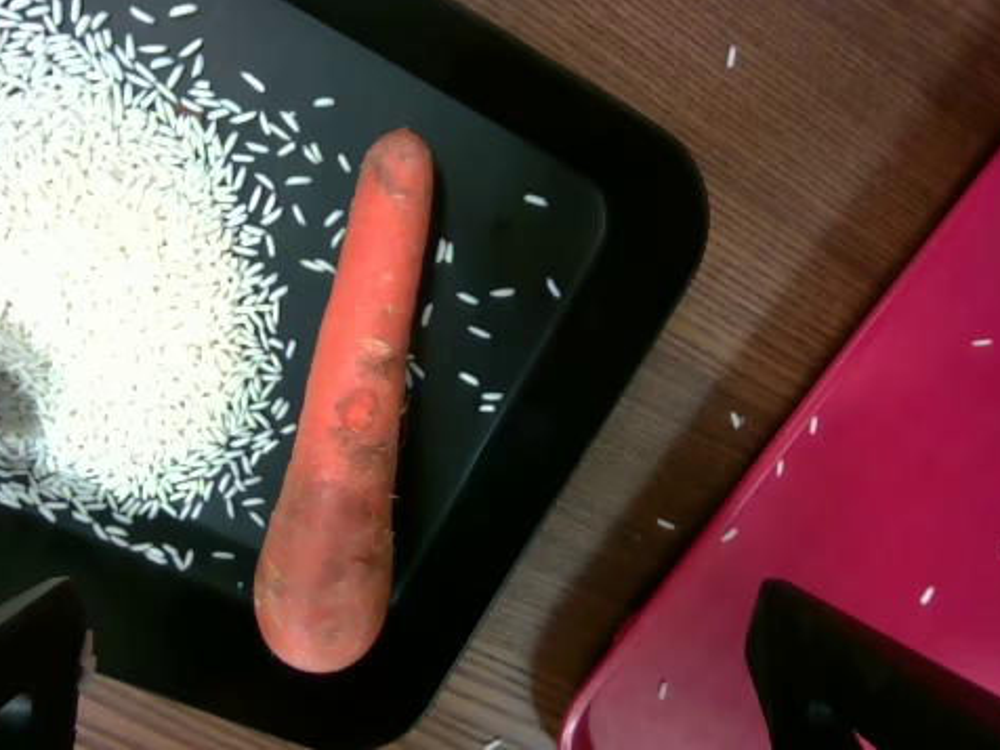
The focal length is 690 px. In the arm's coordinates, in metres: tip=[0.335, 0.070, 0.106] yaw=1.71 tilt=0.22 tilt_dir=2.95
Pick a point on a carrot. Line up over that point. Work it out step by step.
Carrot: pixel (360, 393)
Going straight down, the gripper lands at: (395, 415)
Offset right in the picture: about -0.009 m
Offset up in the picture: about 0.007 m
Picture right, in the arm's axes = (cos(yaw), sin(yaw)) = (cos(1.71), sin(1.71)) = (-0.139, 0.990)
Picture up, in the arm's axes = (-sin(yaw), cos(yaw)) = (-0.990, -0.139)
Move = offset right * picture right + offset up * picture up = -0.009 * (-0.139, 0.990) + 0.007 * (-0.990, -0.139) = (-0.006, -0.010) m
New position = tip + move = (0.335, 0.070) + (-0.006, -0.010) = (0.329, 0.060) m
Length of the move = sqrt((-0.006)^2 + (-0.010)^2) = 0.012 m
Lined up before the move (within 0.02 m)? 0.012 < 0.02, so yes
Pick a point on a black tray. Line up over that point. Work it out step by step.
Black tray: pixel (593, 183)
Going straight down, the gripper lands at: (395, 415)
Offset right in the picture: about 0.057 m
Offset up in the picture: about 0.062 m
Picture right, in the arm's axes = (cos(yaw), sin(yaw)) = (cos(1.71), sin(1.71)) = (-0.139, 0.990)
Picture up, in the arm's axes = (-sin(yaw), cos(yaw)) = (-0.990, -0.139)
Move = offset right * picture right + offset up * picture up = 0.057 * (-0.139, 0.990) + 0.062 * (-0.990, -0.139) = (-0.069, 0.048) m
New position = tip + move = (0.335, 0.070) + (-0.069, 0.048) = (0.266, 0.118) m
Length of the move = sqrt((-0.069)^2 + 0.048^2) = 0.084 m
Lined up before the move (within 0.02 m)? 0.084 >= 0.02, so no
